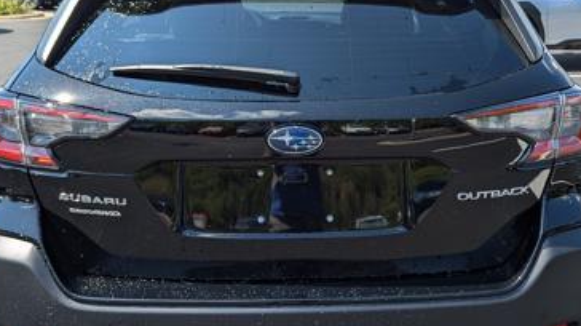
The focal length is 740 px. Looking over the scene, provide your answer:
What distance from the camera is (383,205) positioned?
2227 millimetres

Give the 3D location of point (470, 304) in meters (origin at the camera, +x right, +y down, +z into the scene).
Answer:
(0.53, 0.42, 2.18)

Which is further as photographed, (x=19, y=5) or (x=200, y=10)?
(x=19, y=5)

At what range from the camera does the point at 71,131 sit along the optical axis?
7.25ft

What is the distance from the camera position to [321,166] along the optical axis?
2176 mm

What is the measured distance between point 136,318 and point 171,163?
0.46 metres

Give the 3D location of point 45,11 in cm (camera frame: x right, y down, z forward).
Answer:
(-696, -429, 2112)

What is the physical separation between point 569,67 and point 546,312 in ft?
33.0

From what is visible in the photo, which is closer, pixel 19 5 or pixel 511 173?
pixel 511 173

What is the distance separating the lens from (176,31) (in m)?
2.37

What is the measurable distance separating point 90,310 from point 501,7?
164 cm

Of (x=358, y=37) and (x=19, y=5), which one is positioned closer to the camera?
(x=358, y=37)

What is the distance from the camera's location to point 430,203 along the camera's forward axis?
2.22 meters

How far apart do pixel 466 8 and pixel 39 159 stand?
4.81 ft

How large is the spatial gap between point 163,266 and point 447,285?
2.85 feet

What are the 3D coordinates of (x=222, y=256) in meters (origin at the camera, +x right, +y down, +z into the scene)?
(-0.20, 0.28, 2.24)

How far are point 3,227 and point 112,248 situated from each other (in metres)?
0.34

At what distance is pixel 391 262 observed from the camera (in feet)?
7.42

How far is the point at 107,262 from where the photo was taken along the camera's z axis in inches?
90.0

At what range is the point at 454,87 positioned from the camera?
2225 millimetres

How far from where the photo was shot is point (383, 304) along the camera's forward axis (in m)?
2.19
